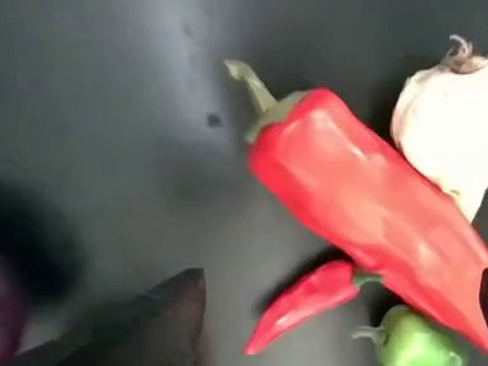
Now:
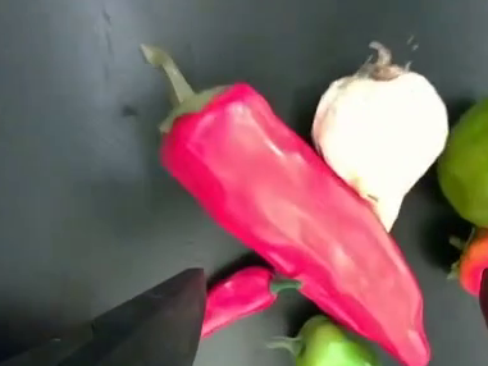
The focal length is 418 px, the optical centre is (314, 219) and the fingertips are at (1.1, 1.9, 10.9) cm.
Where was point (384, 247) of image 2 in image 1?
[467, 240]
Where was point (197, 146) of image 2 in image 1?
[282, 154]
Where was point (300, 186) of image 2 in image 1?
[381, 186]
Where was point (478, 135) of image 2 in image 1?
out of view
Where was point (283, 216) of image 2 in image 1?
[366, 216]
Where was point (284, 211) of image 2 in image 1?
[367, 211]
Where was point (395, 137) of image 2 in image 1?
[478, 132]
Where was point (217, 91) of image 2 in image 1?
[298, 98]
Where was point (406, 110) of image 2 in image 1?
out of view
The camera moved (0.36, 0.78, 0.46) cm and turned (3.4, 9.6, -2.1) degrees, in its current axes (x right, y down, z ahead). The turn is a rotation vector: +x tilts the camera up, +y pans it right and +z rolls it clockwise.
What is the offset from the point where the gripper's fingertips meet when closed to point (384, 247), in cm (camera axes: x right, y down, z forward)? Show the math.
Match in image 1: (467, 240)
Lens distortion: small
Without the rotation = (467, 240) rotated by (-3.4, -9.6, 2.1) degrees = (391, 268)
Disparity in y = 268 - 247 = 21 px
Pixels from centre = 268 - 219 = 49 px
Depth = (focal length · move down - pixels from centre · move ahead) / disparity = (418 · 0.78 - 49 · 0.46) / 21 = (326.04 - 22.54) / 21 = 303.5 / 21 = 14.5 cm
Right of the camera = (x - centre x) · depth / focal length = (384 - 314) · 14.5 / 418 = 2.4 cm
Down from the camera = (y - centre y) · depth / focal length = (247 - 219) · 14.5 / 418 = 1.0 cm
From the fingertips = (right, down, depth) - fingertips = (2.4, 1.0, 14.5) - (1.1, 1.9, 10.9) = (1.3, -0.9, 3.6) cm
Between the fingers? no
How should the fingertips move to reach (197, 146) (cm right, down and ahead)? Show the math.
Match in image 1: (282, 154)
Lens distortion: small
Without the rotation = (282, 154) rotated by (-3.4, -9.6, 2.1) degrees = (213, 175)
Disparity in y = 175 - 146 = 29 px
Pixels from centre = 175 - 219 = -44 px
Depth = (focal length · move down - pixels from centre · move ahead) / disparity = (418 · 0.78 - (-44) · 0.46) / 29 = (326.04 - (-20.24)) / 29 = 346.28 / 29 = 11.9 cm
Right of the camera = (x - centre x) · depth / focal length = (197 - 314) · 11.9 / 418 = -3.3 cm
Down from the camera = (y - centre y) · depth / focal length = (146 - 219) · 11.9 / 418 = -2.1 cm
From the fingertips = (right, down, depth) - fingertips = (-3.3, -2.1, 11.9) - (1.1, 1.9, 10.9) = (-4.4, -4.0, 1.0) cm
Between the fingers? no
